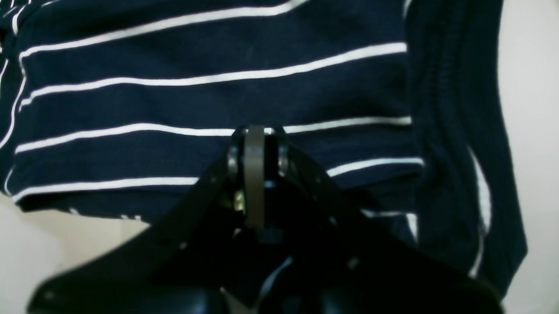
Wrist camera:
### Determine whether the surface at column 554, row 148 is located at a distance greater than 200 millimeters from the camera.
nope

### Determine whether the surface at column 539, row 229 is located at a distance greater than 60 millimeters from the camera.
yep

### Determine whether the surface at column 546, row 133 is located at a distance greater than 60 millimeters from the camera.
yep

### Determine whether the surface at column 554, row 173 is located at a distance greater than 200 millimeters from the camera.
nope

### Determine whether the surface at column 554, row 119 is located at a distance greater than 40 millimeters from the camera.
yep

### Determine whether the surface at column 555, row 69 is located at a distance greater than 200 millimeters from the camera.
nope

